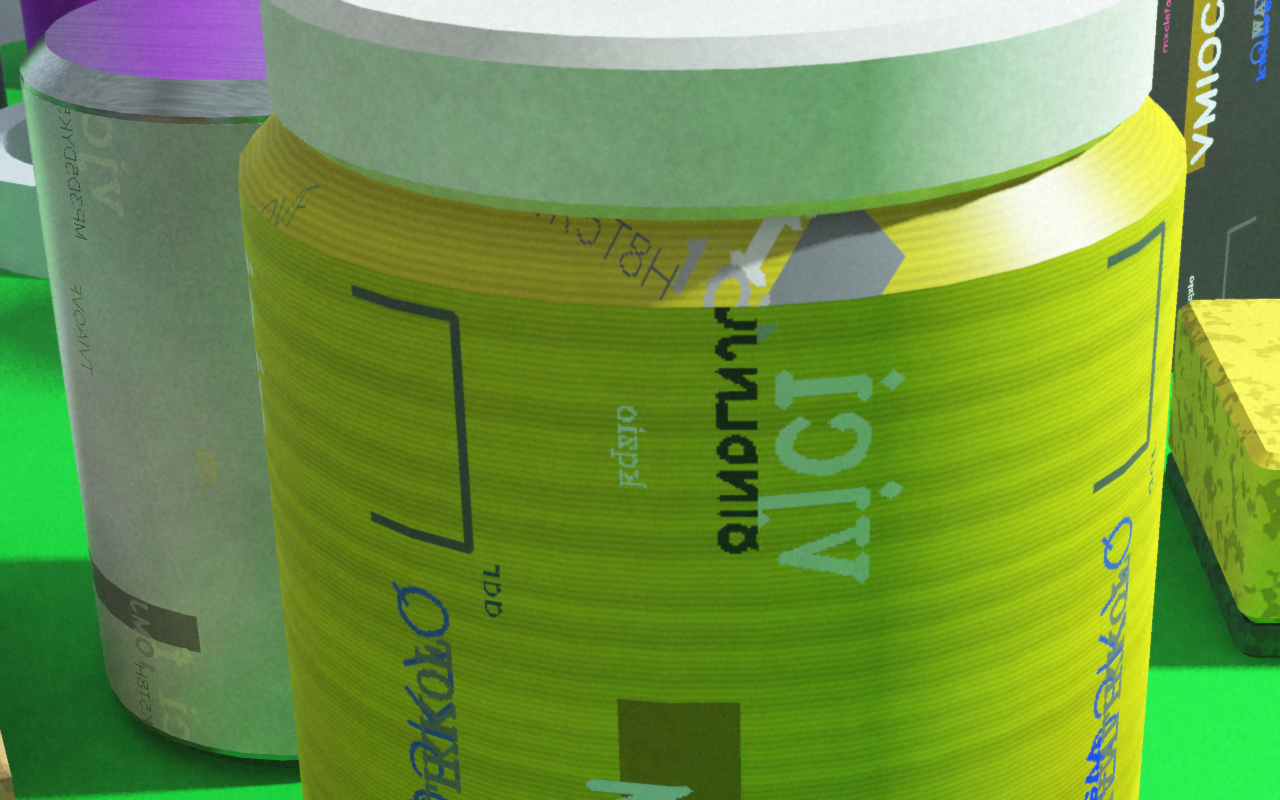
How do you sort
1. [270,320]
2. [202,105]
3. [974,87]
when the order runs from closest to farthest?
[974,87] → [270,320] → [202,105]

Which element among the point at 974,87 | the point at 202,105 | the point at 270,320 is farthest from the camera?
the point at 202,105

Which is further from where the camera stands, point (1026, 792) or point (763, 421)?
point (1026, 792)

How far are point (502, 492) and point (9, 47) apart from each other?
2.035 feet

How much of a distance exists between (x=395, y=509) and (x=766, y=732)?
3.7cm

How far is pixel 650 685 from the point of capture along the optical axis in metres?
0.187

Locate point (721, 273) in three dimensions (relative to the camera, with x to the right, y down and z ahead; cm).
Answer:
(0.6, -1.0, 17.3)

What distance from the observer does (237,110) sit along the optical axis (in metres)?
0.298

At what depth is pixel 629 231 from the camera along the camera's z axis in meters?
0.175

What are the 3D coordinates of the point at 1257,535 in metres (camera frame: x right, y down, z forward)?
(0.100, 0.022, 0.357)

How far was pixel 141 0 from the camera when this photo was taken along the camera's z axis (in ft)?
1.126

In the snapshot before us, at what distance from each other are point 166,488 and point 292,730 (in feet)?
0.140

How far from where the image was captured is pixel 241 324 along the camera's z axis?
0.310 metres

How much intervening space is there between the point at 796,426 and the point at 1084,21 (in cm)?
4.1

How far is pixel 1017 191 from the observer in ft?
0.597

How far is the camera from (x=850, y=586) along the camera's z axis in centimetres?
18.3

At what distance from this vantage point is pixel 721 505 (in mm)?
179

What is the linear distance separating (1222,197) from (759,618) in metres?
0.314

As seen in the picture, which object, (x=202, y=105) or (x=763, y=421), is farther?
(x=202, y=105)

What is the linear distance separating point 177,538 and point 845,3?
180 mm

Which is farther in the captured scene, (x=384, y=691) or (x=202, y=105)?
(x=202, y=105)

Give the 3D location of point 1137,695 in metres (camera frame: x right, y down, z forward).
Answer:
(0.049, 0.029, 0.217)

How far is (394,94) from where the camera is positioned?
0.179 metres
